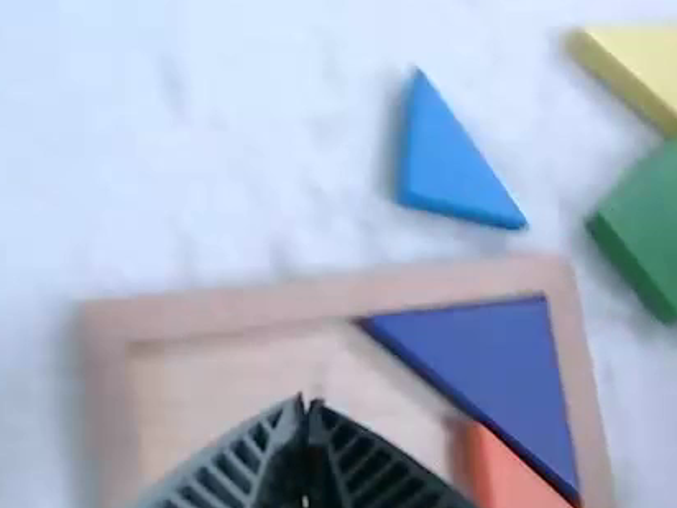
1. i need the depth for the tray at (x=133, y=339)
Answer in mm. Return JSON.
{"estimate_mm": 163}
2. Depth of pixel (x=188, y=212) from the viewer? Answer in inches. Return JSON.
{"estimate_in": 7.0}
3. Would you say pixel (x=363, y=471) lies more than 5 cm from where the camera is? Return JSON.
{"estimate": true}
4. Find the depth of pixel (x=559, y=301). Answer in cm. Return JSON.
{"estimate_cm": 18.6}
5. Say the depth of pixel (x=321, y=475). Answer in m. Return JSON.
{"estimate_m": 0.112}
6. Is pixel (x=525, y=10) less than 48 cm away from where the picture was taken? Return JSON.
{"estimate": true}
